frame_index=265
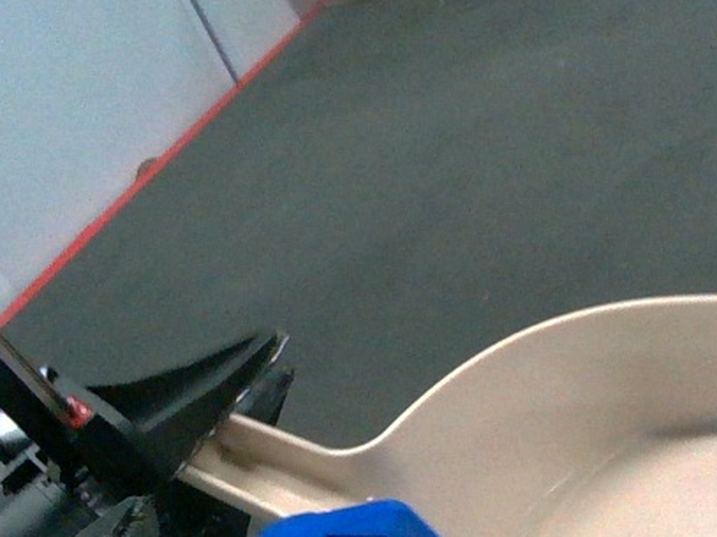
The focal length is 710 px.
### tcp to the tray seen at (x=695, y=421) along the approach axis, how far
112 mm

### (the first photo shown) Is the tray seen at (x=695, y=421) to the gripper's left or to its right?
Right

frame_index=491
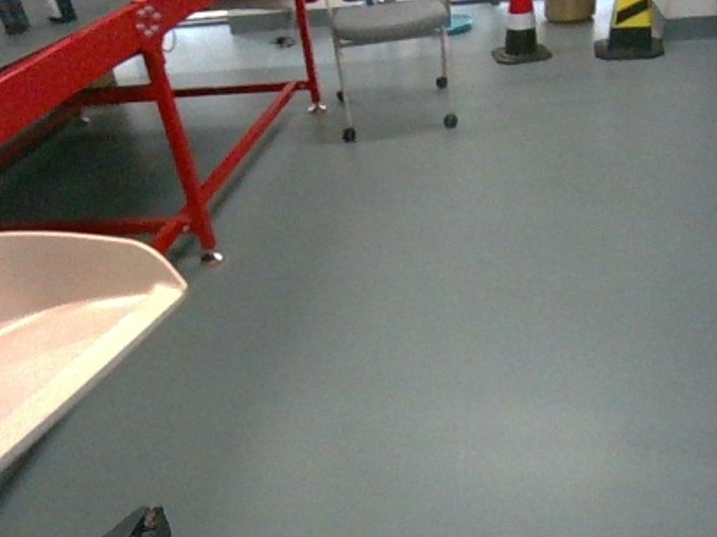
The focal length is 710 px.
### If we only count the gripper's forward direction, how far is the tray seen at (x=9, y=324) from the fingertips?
257 mm

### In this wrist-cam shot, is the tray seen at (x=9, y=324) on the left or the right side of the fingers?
Left

